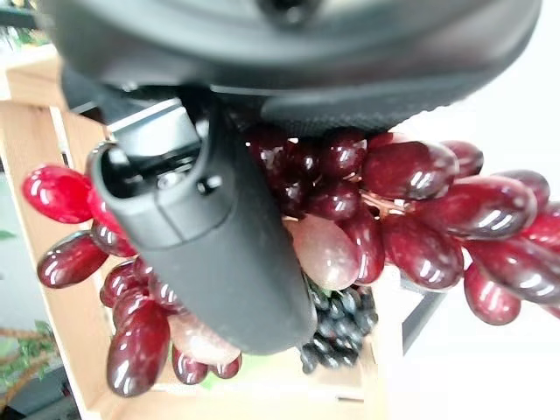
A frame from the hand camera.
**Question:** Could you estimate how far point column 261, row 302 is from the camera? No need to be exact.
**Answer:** 7 cm.

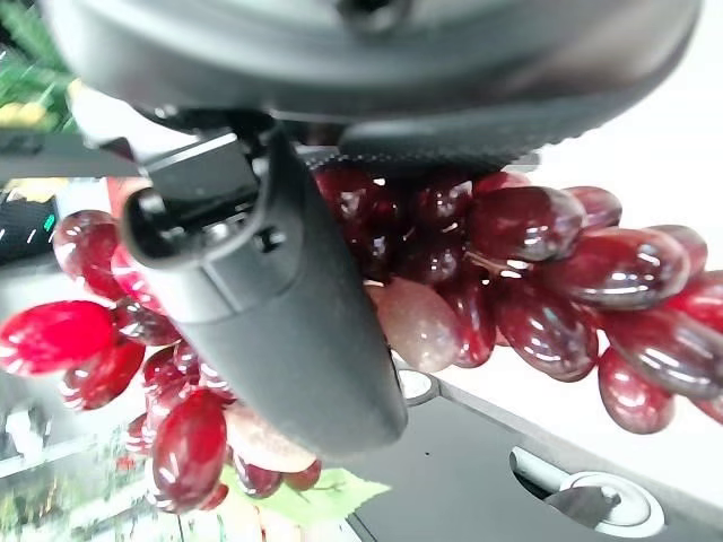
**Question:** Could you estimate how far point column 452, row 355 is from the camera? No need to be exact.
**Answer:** 9 cm.

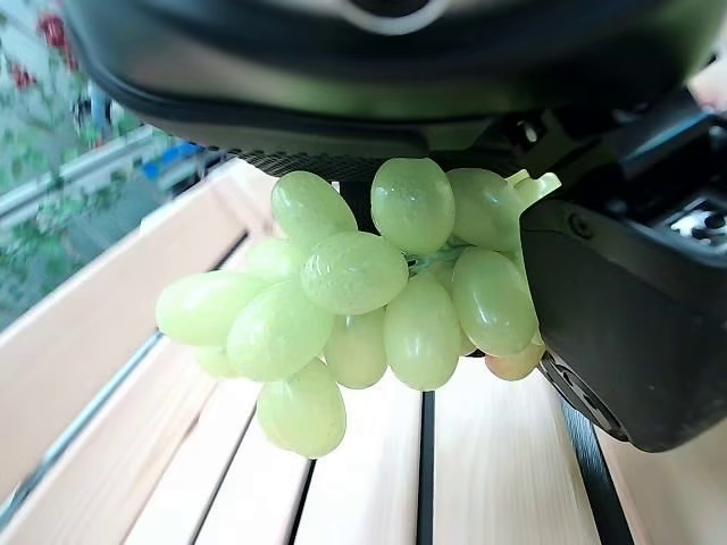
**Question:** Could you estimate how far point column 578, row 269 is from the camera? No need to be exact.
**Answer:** 7 cm.

